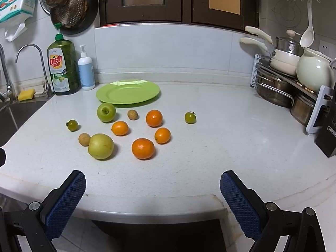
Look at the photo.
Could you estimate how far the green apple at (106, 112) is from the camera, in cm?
About 40.1 centimetres.
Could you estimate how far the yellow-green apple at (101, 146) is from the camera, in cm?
About 28.3 centimetres.
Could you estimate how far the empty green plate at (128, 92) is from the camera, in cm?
About 58.4 centimetres.
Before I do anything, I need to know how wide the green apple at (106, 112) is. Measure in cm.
About 5.0 centimetres.
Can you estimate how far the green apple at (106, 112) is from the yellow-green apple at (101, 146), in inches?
About 5.5 inches.
